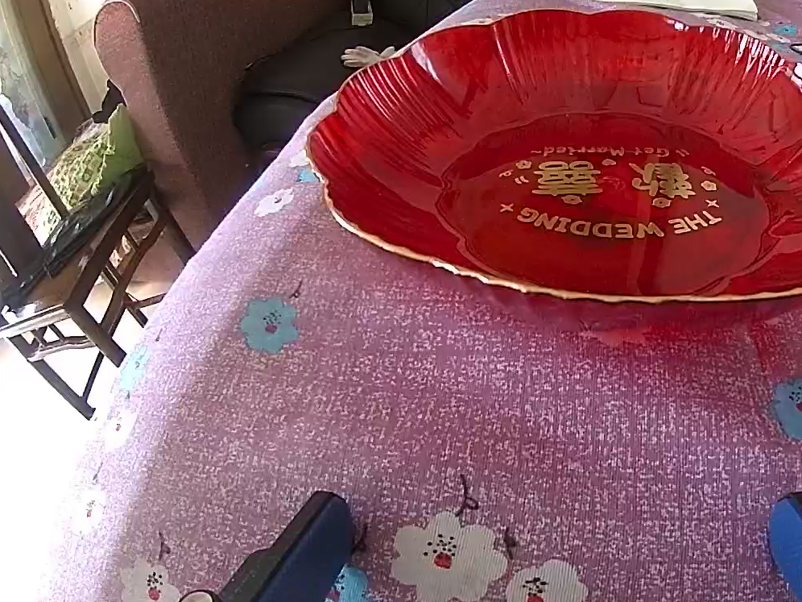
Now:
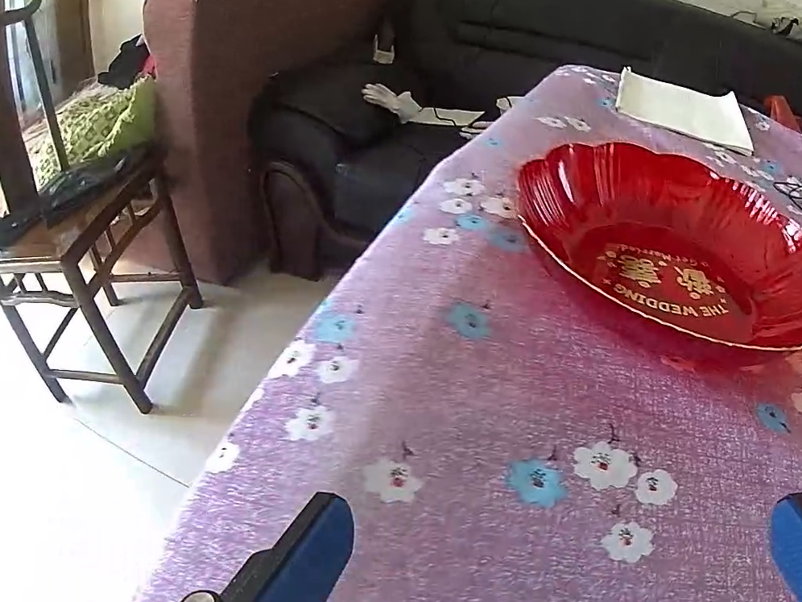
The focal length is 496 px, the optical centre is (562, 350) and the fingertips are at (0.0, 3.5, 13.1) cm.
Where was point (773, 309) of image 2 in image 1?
[797, 206]
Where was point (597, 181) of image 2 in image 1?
[490, 66]
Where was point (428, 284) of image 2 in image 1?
[233, 278]
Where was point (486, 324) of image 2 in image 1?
[291, 322]
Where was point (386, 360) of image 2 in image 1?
[159, 409]
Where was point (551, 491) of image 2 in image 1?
out of view
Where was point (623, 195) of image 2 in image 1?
[537, 77]
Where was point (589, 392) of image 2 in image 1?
[436, 415]
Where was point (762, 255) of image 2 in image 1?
[768, 123]
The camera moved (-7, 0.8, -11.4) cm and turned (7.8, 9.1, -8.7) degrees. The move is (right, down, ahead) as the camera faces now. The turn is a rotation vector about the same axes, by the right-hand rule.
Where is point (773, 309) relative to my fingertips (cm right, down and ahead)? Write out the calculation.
Match in image 1: (797, 206)
Lens distortion: large, but it mostly cancels out here
Without the rotation = (797, 206) rotated by (-7.8, -9.1, 8.7) degrees = (715, 311)
Disparity in x = 715 - 773 = -58 px
Pixels from centre = 715 - 562 = 153 px
Depth = (focal length · move right - pixels from centre · move ahead) / disparity = (496 · (-7) - 153 · (-11.4)) / (-58) = (-3472 - (-1744.2)) / (-58) = -1727.8 / (-58) = 29.8 cm
Right of the camera ≈ 13.6 cm
Down from the camera ≈ -2.6 cm
Offset = (right, down, depth) - fingertips = (13.6, -2.6, 29.8) - (0.0, 3.5, 13.1) = (13.6, -6.1, 16.7) cm
Between the fingers? no
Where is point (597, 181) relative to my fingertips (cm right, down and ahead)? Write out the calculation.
Match in image 1: (490, 66)
Lens distortion: large, but it mostly cancels out here
Without the rotation = (490, 66) rotated by (-7.8, -9.1, 8.7) degrees = (453, 130)
Disparity in x = 453 - 597 = -144 px
Pixels from centre = 453 - 562 = -109 px
Depth = (focal length · move right - pixels from centre · move ahead) / disparity = (496 · (-7) - (-109) · (-11.4)) / (-144) = (-3472 - 1242.6) / (-144) = -4714.6 / (-144) = 32.7 cm
Right of the camera ≈ 2.5 cm
Down from the camera ≈ -11.6 cm
Offset = (right, down, depth) - fingertips = (2.5, -11.6, 32.7) - (0.0, 3.5, 13.1) = (2.5, -15.1, 19.6) cm
Between the fingers? no
